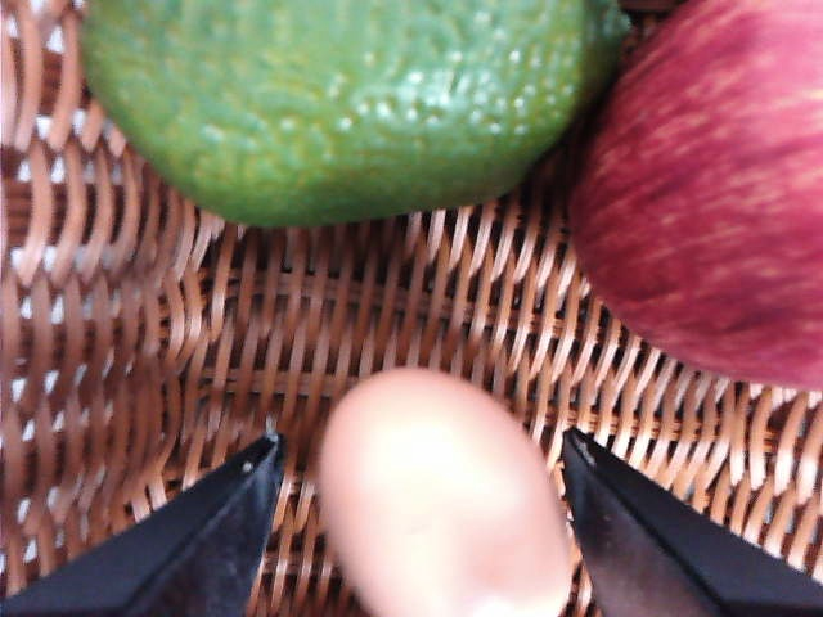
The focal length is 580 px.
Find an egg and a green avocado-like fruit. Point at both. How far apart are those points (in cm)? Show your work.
Egg: at (444, 495), depth ~ 9.9 cm
Green avocado-like fruit: at (341, 103), depth ~ 7.6 cm
Gap across the image ~ 6.0 cm
Depth gap = 9.9 - 7.6 = 2.3 cm
Total distance = sqrt(gap across the image**2 + depth gap**2) = sqrt(6.0**2 + 2.3**2) = 6.4 cm
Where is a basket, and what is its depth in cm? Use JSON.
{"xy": [154, 373], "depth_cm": 11.9}
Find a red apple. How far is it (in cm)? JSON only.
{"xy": [709, 194], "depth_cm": 7.4}
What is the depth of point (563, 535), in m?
0.11
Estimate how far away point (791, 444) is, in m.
0.13
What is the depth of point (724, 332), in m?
0.08
